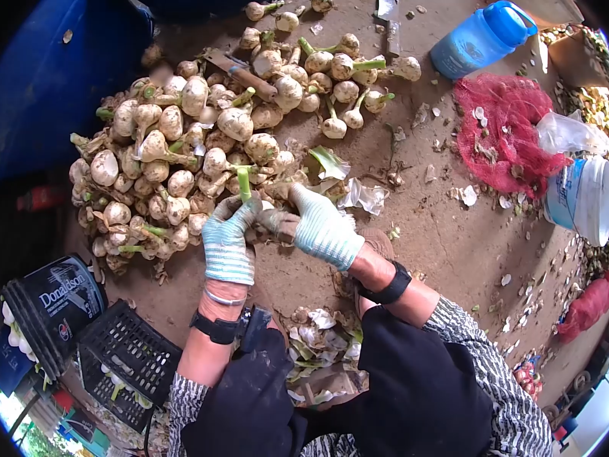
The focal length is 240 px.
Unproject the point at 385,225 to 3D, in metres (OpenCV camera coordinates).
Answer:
(0.174, -0.008, 0.482)

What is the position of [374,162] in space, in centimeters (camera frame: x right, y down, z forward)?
(14.4, -13.6, 45.6)

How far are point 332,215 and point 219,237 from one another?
0.436 feet

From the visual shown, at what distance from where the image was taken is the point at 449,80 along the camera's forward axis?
1.302 ft

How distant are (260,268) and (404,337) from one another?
1.164 feet

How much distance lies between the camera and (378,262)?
260 millimetres

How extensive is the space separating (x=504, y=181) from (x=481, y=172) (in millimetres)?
91

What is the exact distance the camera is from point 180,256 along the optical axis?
50.2cm

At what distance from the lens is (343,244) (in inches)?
10.14

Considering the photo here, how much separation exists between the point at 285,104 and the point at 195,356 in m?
0.392

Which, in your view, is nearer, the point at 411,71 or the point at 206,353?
the point at 206,353

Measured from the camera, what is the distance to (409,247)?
498 mm

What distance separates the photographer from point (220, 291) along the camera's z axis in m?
0.254

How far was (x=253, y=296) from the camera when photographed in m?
0.485

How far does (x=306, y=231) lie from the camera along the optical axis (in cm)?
25.9

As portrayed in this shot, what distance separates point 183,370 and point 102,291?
54.6cm

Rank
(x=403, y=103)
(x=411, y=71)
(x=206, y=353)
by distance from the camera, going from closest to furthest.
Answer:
(x=206, y=353) → (x=411, y=71) → (x=403, y=103)

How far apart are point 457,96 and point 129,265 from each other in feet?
3.092

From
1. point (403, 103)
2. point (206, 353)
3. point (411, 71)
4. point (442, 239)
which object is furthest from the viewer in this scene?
point (442, 239)

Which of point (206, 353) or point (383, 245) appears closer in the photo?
point (206, 353)

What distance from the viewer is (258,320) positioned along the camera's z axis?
293mm

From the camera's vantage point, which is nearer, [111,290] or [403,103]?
[403,103]

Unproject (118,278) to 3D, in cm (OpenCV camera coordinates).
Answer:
(-54.3, 13.9, 50.9)
